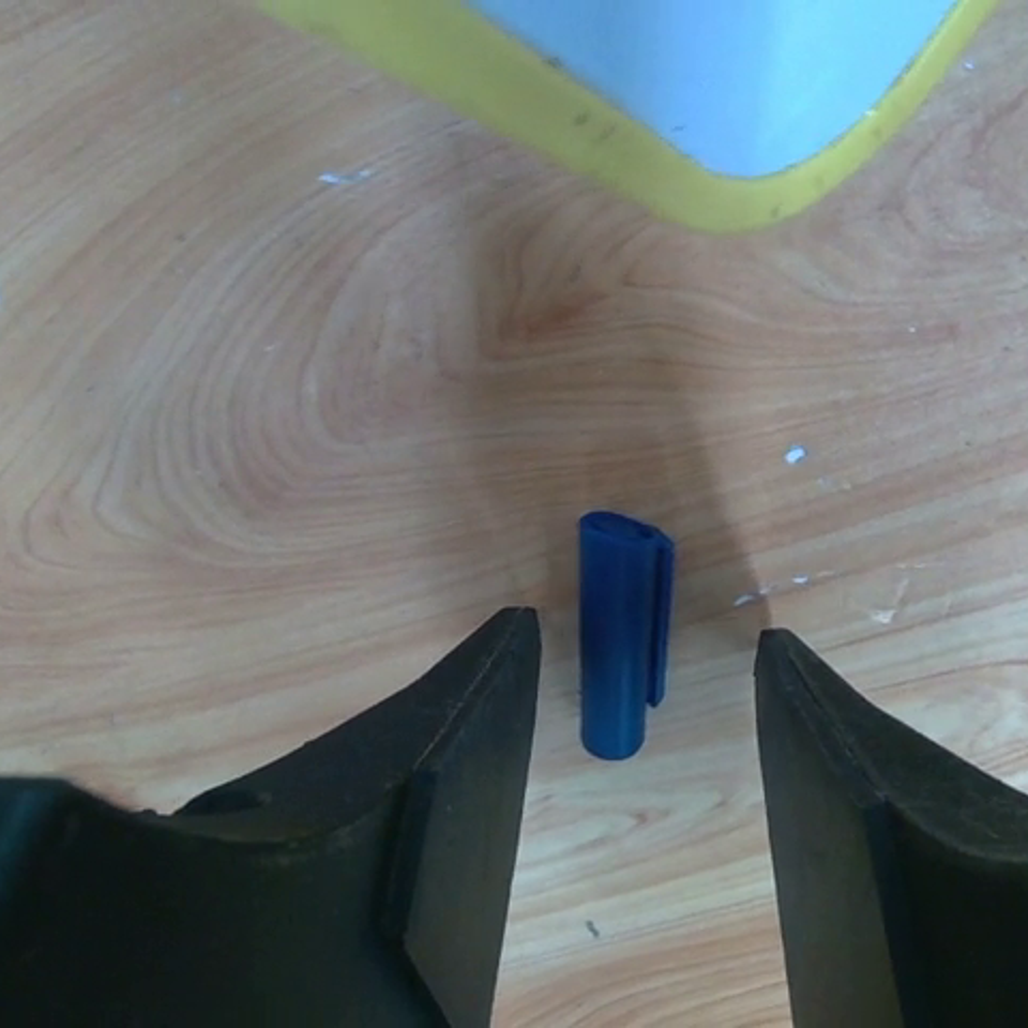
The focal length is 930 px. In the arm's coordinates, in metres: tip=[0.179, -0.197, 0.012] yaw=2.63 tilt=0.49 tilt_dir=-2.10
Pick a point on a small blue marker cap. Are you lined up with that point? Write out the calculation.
Small blue marker cap: pixel (628, 551)
Going straight down, the gripper lands at: (643, 638)
Error right in the image ≈ -0.003 m
Error up in the image ≈ 0.017 m
Image right, in the arm's axes = (cos(yaw), sin(yaw)) = (cos(2.63), sin(2.63)) = (-0.872, 0.490)
Image up, in the arm's axes = (-sin(yaw), cos(yaw)) = (-0.490, -0.872)
Move = error right × image right + error up × image up = -0.003 × (-0.872, 0.490) + 0.017 × (-0.490, -0.872) = (-0.006, -0.016) m
Target = tip + move = (0.179, -0.197) + (-0.006, -0.016) = (0.173, -0.213) m
Distance to move = √((-0.006)² + (-0.016)²) = 0.017 m
Lined up (within 0.02 m)? 0.017 < 0.02, so yes
